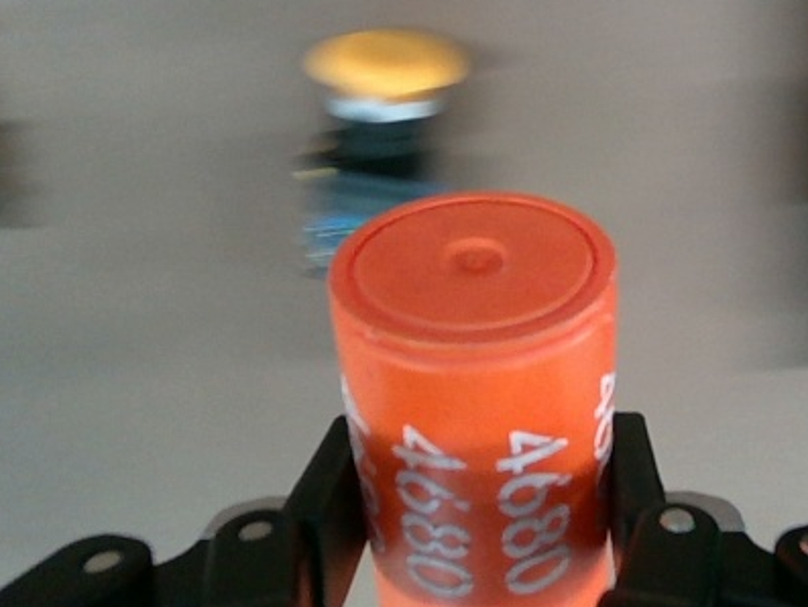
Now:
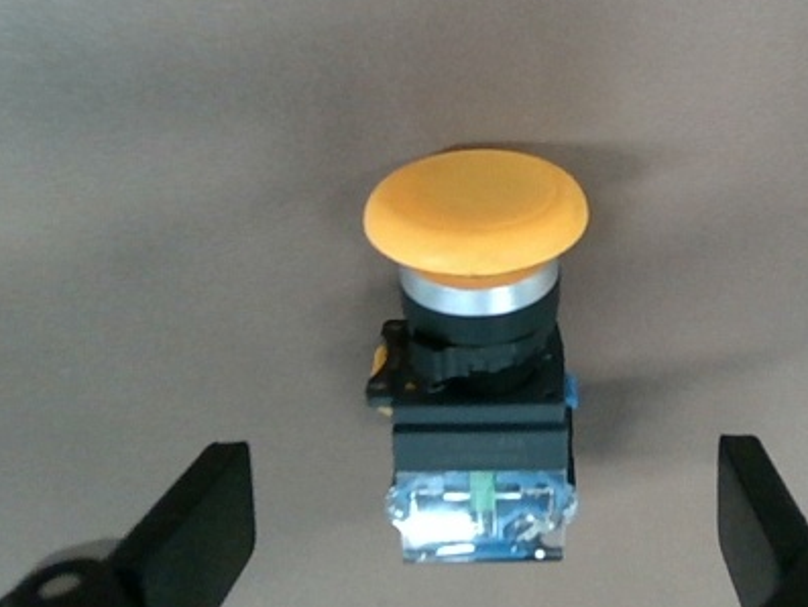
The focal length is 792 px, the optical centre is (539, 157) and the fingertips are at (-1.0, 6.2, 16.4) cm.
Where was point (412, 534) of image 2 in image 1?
[313, 250]
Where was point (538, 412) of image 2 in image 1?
[407, 187]
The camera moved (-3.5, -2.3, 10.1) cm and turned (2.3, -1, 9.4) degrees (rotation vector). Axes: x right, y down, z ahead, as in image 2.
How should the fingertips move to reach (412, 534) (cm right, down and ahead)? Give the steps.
In image 1: (313, 250)
Lens distortion: small
Without the rotation = (313, 250) rotated by (-2.3, 1, -9.4) degrees = (347, 316)
Disparity in y = 316 - 534 = -218 px
Pixels from centre = 316 - 157 = 159 px
Depth = (focal length · move down - pixels from centre · move ahead) / disparity = (792 · (-2.3) - 159 · 10.1) / (-218) = (-1821.6 - 1605.9) / (-218) = -3427.5 / (-218) = 15.7 cm
Right of the camera = (x - centre x) · depth / focal length = (412 - 539) · 15.7 / 792 = -2.5 cm
Down from the camera = (y - centre y) · depth / focal length = (534 - 157) · 15.7 / 792 = 7.5 cm
From the fingertips = (right, down, depth) - fingertips = (-2.5, 7.5, 15.7) - (-1.0, 6.2, 16.4) = (-1.5, 1.3, -0.7) cm
Between the fingers? maybe
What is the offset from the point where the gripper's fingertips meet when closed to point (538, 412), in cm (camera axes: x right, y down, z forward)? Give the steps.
In image 1: (407, 187)
Lens distortion: small
Without the rotation = (407, 187) rotated by (-2.3, 1, -9.4) degrees = (430, 239)
Disparity in y = 239 - 412 = -173 px
Pixels from centre = 239 - 157 = 82 px
Depth = (focal length · move down - pixels from centre · move ahead) / disparity = (792 · (-2.3) - 82 · 10.1) / (-173) = (-1821.6 - 828.2) / (-173) = -2649.8 / (-173) = 15.3 cm
Right of the camera = (x - centre x) · depth / focal length = (538 - 539) · 15.3 / 792 = 0.0 cm
Down from the camera = (y - centre y) · depth / focal length = (412 - 157) · 15.3 / 792 = 4.9 cm
From the fingertips = (right, down, depth) - fingertips = (0.0, 4.9, 15.3) - (-1.0, 6.2, 16.4) = (1.0, -1.3, -1.1) cm
Between the fingers? maybe
